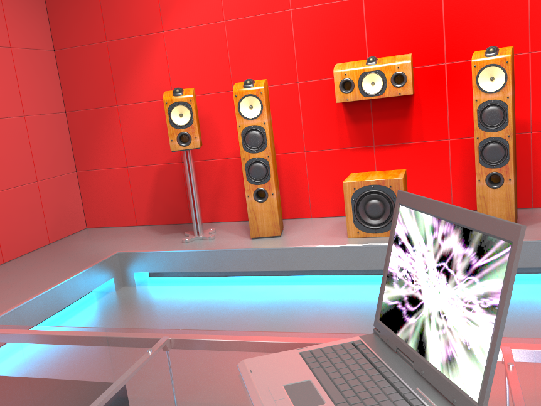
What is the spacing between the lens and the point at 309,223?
13.2 feet

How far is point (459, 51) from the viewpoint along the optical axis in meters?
3.68

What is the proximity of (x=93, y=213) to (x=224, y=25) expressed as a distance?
1.94 metres

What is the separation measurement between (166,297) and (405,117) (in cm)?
201

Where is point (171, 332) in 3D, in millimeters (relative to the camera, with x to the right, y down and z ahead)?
(-219, 284, 1210)

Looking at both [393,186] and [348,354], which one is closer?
[348,354]

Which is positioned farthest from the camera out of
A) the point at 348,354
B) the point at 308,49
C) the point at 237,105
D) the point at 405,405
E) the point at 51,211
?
the point at 51,211

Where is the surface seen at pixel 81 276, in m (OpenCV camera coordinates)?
(-1.18, 0.46, 3.42)

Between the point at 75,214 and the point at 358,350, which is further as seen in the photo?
the point at 75,214

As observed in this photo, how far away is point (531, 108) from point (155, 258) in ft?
8.64

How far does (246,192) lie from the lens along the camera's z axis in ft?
12.1

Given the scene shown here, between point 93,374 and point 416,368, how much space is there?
1.95 feet

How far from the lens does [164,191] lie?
450cm

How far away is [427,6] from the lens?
3679mm

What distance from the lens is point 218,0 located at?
405cm

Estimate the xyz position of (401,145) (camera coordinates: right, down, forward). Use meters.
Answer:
(0.91, -0.40, 3.90)

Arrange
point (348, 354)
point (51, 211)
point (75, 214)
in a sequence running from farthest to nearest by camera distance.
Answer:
point (75, 214), point (51, 211), point (348, 354)

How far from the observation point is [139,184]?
4.55 meters

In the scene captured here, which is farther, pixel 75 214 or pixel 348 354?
pixel 75 214

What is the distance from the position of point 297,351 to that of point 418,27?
3.20 metres

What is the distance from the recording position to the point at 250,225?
12.3 ft

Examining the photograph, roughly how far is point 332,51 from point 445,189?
1230 mm

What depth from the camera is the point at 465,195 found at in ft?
12.6
